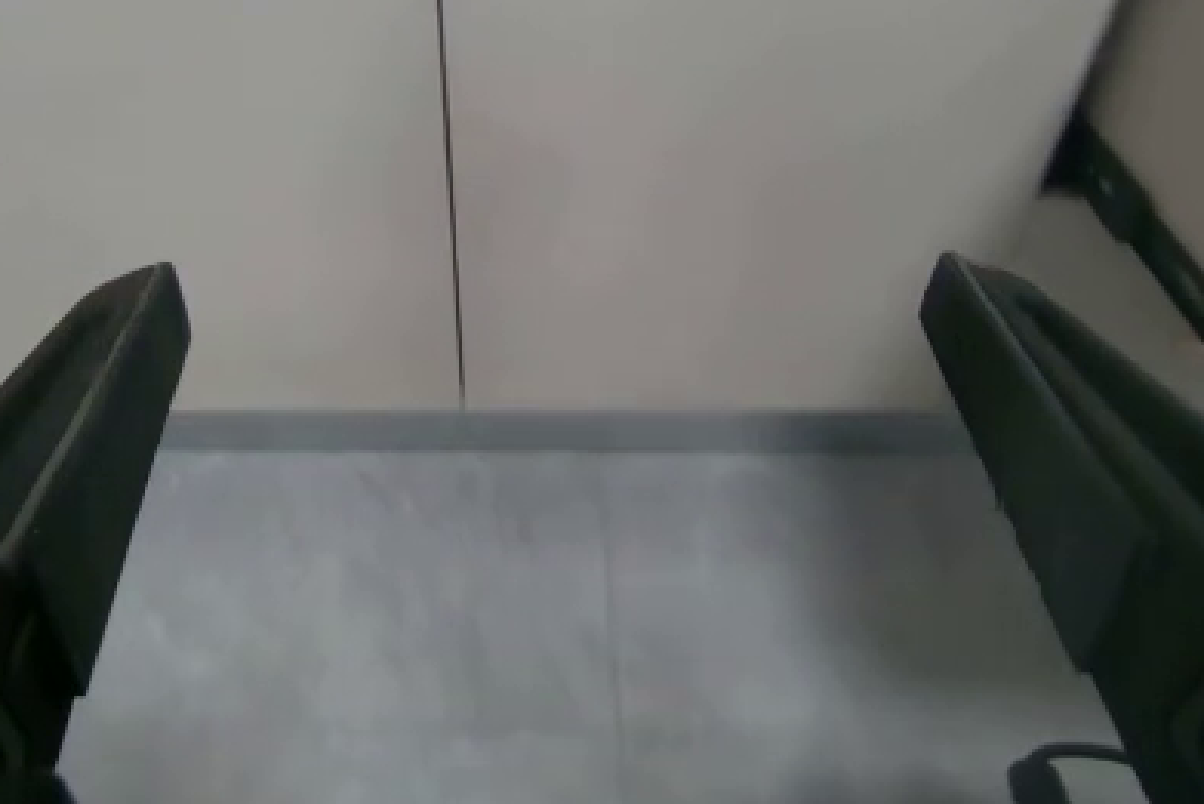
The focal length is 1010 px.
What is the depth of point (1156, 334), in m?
0.792
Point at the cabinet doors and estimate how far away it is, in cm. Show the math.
Location: (737, 81)
Opposite edges: (451, 89), (1076, 89)
Span in pixels = 1076 - 451 = 625 px
True span ≈ 40.6 cm
Distance from the camera = focal length * true span / span in pixels = 1010 * 40.6 / 625 = 65.6 cm
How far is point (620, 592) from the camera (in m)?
0.880
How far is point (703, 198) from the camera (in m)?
0.714
